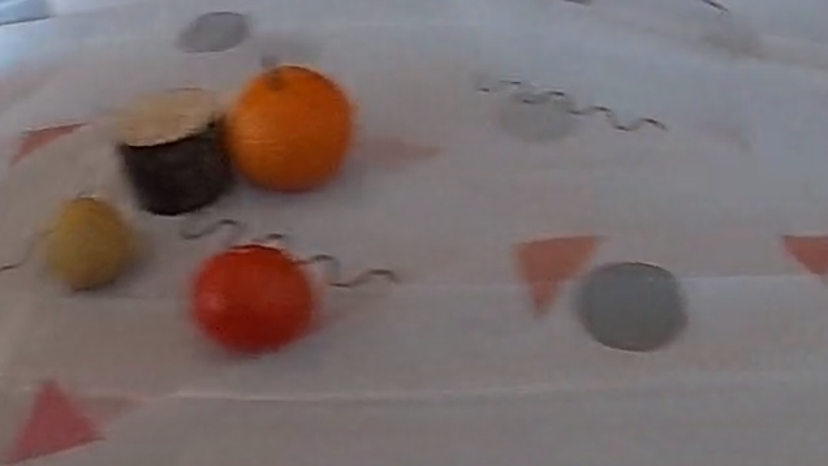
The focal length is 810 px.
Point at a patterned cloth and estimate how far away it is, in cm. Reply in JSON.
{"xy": [793, 266], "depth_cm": 21.0}
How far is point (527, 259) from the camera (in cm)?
21.9
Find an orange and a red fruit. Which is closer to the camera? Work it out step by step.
Orange: at (288, 125), depth ≈ 22.6 cm
Red fruit: at (251, 296), depth ≈ 19.0 cm
Compare the depths: 19.0 < 22.6
Closer to the camera: red fruit
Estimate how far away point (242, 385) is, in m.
0.196
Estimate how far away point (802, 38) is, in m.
0.272
